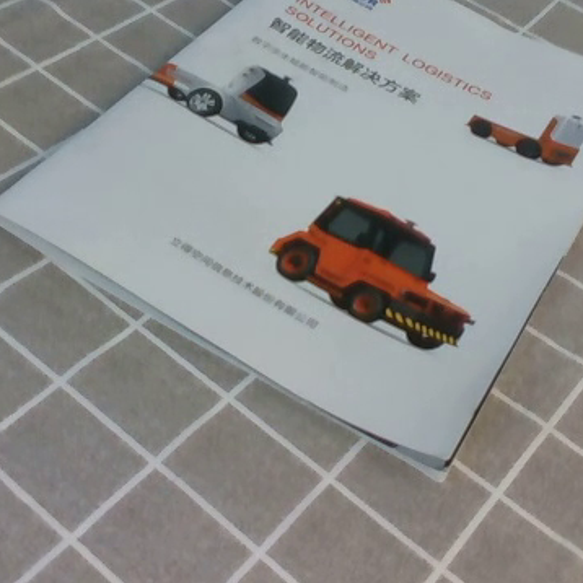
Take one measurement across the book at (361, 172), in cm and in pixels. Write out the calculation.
Physical size ≈ 21.2 cm
Edges: (166, 64), (549, 277)
Apparent size = √((549 - 166)² + (277 - 64)²) = 438 px
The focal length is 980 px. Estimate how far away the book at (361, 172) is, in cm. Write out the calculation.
Depth = focal length · physical size / apparent size = 980 · 21.2 / 438 = 47.4 cm
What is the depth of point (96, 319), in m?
0.388
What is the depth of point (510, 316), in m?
0.419
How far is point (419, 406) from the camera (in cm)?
38.1
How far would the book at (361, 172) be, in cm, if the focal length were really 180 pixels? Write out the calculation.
Depth = focal length · physical size / apparent size = 180 · 21.2 / 438 = 8.7 cm
